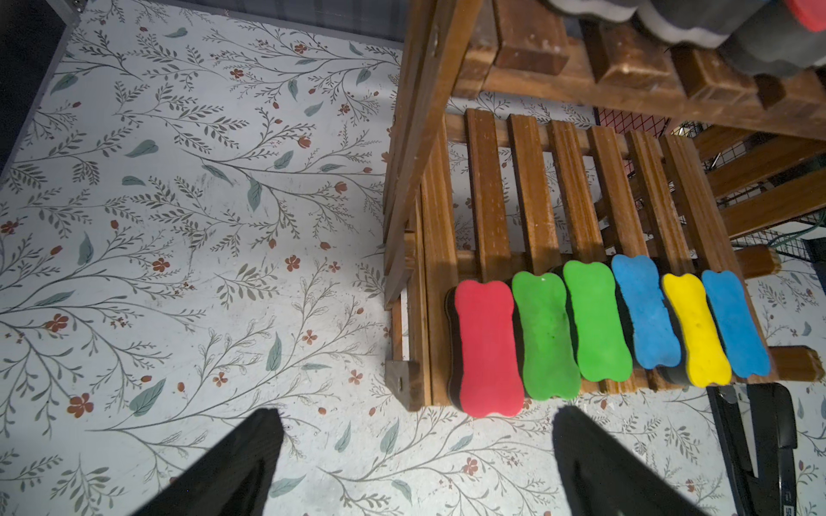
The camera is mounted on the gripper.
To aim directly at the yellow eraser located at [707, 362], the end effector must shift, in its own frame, down.
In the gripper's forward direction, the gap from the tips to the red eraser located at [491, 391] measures 4.1 cm.
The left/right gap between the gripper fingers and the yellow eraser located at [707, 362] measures 18.6 cm to the right.
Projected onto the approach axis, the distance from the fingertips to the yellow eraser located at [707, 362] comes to 7.2 cm.
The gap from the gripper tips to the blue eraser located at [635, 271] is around 18.5 cm.
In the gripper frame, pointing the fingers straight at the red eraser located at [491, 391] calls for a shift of 4.1 cm to the right and 3.7 cm down.
